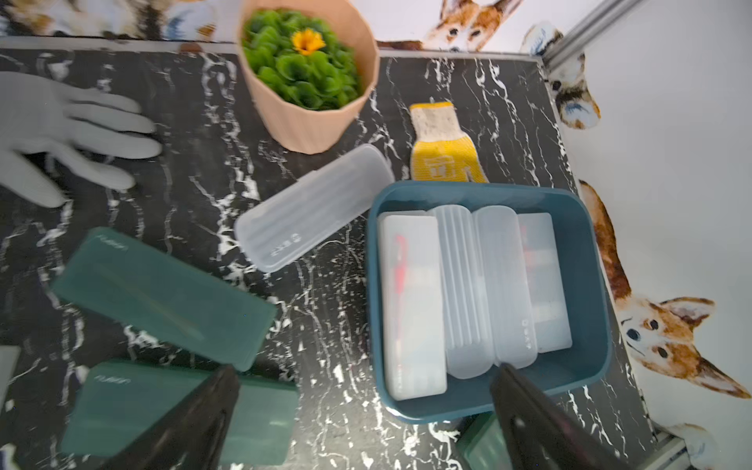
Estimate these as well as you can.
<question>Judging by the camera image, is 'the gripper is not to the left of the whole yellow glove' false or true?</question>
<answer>False</answer>
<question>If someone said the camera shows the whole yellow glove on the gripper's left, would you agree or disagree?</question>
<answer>Disagree</answer>
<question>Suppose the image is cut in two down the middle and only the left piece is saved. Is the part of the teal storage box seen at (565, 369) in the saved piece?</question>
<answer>No</answer>
